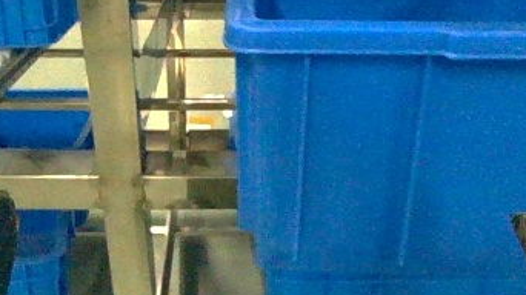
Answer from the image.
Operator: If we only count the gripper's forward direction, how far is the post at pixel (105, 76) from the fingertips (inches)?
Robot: 13.1
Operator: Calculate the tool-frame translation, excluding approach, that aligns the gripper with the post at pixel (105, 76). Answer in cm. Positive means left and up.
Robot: [+10.0, -17.4]
